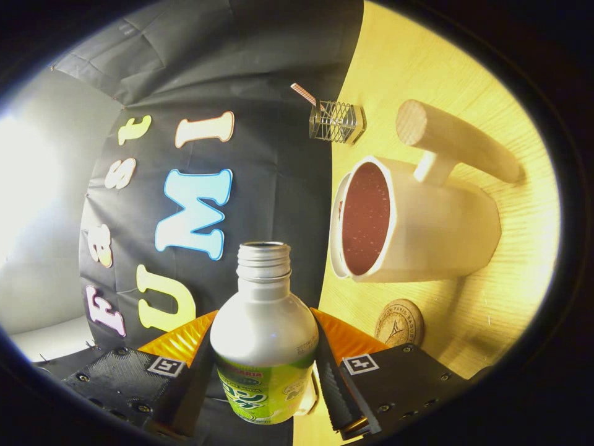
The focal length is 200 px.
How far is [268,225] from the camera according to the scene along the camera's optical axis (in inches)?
26.57

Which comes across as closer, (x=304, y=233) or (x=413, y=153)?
(x=413, y=153)

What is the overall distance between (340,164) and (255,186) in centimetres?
30.7

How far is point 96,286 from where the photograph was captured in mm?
615

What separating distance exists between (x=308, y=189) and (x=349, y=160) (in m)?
0.215

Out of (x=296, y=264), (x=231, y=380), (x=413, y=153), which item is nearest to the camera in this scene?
(x=231, y=380)

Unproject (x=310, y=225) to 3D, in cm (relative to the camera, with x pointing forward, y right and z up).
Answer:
(67.7, 4.5, -0.8)

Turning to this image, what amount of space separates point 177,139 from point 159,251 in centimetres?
59.4

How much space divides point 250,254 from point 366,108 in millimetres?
454

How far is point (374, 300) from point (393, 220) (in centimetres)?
22.7

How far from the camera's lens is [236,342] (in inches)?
3.23

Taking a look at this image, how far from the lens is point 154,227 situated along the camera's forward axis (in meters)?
0.670

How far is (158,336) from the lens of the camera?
0.589 metres

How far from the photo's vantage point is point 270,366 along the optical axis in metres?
0.078

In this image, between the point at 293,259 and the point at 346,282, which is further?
the point at 293,259

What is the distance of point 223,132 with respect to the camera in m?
0.748

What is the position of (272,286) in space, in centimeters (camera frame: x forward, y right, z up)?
(9.9, -1.2, -3.7)

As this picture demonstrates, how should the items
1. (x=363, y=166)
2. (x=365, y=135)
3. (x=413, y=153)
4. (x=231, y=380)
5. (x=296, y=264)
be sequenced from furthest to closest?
(x=296, y=264) → (x=365, y=135) → (x=413, y=153) → (x=363, y=166) → (x=231, y=380)

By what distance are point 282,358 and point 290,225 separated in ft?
1.968

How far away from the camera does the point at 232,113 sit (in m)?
0.767

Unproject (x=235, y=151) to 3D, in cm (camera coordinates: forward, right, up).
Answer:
(72.9, -23.2, 32.7)

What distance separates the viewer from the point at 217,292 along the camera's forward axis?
631 millimetres

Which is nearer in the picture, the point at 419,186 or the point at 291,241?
the point at 419,186
